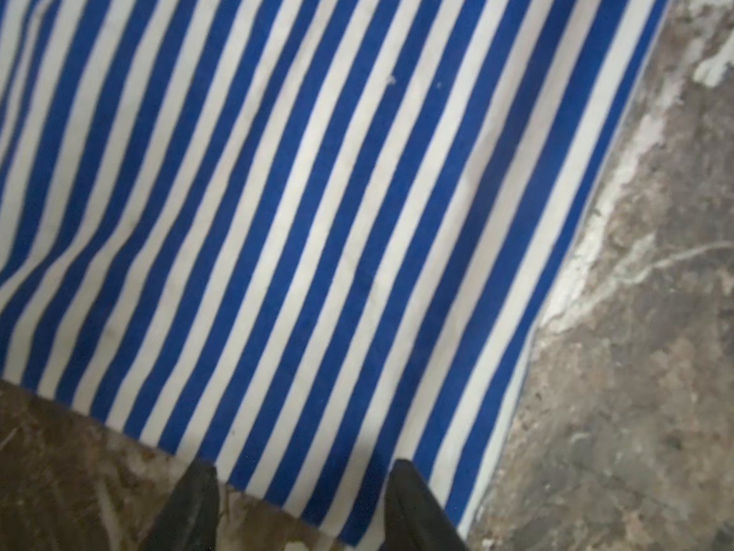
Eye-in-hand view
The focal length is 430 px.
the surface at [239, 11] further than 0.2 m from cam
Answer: no
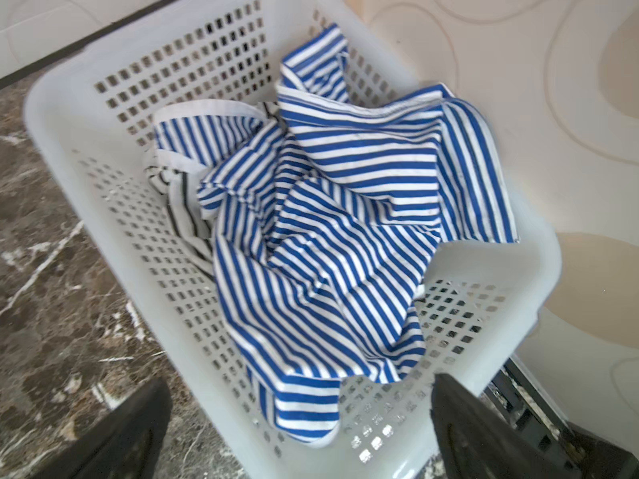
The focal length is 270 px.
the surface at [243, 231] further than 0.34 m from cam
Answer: no
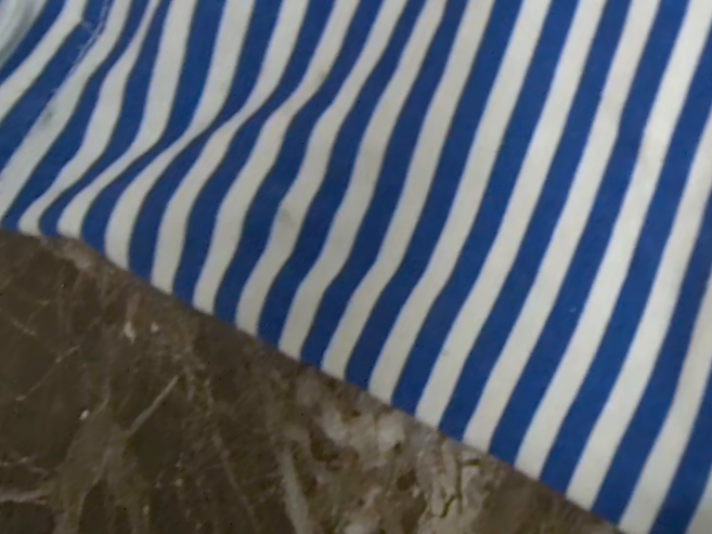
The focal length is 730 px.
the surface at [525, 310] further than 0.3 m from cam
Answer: no
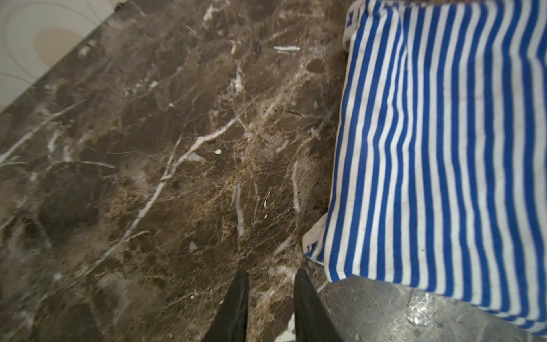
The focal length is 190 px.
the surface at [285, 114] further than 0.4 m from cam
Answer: no
